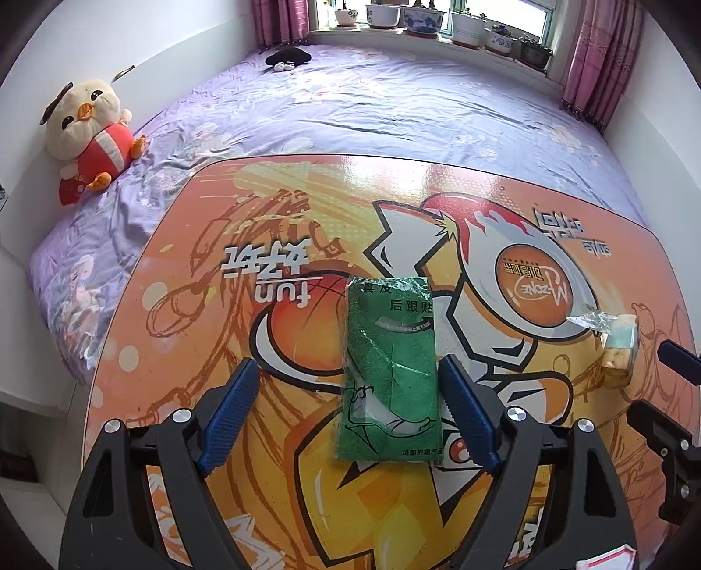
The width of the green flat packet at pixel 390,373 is 4 centimetres.
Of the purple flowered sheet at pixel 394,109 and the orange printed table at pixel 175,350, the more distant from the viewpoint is the purple flowered sheet.
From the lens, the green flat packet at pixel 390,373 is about 11 centimetres away.
